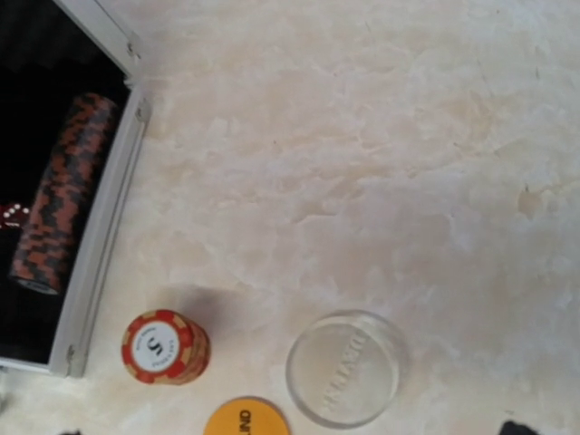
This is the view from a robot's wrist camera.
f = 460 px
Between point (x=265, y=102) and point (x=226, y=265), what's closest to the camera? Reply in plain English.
Point (x=226, y=265) is closer to the camera.
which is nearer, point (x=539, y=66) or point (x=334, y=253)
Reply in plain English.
Point (x=334, y=253) is closer.
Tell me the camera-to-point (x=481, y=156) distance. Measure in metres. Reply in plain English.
Its depth is about 0.294 m.
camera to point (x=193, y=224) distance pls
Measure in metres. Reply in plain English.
0.300 m.
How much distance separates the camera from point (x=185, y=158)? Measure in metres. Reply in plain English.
Point (x=185, y=158) sits about 0.324 m away.
